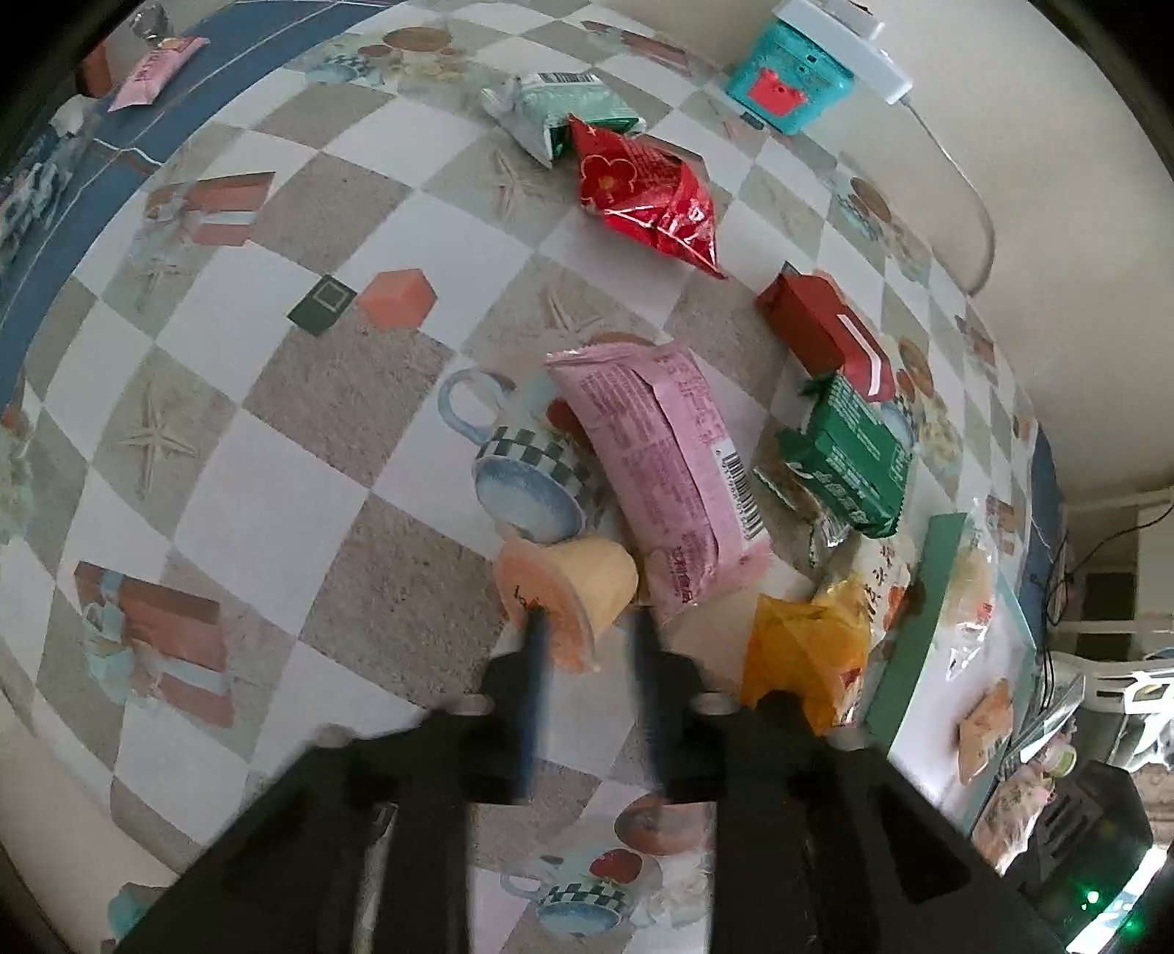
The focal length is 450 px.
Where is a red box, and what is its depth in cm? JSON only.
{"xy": [805, 310], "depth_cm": 18.4}
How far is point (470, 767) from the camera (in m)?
0.066
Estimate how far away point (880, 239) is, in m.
0.268
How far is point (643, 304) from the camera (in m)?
0.187
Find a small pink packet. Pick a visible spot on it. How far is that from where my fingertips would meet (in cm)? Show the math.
Where the fingertips would meet: pixel (584, 621), depth ≈ 13.1 cm
Small pink packet: pixel (646, 409), depth ≈ 14.2 cm
Forward = object depth − fingertip depth = 14.2 − 13.1 = 1.1 cm
Right of the fingertips ≈ 2.0 cm
Down from the fingertips ≈ -6.5 cm
Distance = √(forward² + right² + down²) = √(1.1² + 2.0² + (-6.5)²) = 6.9 cm
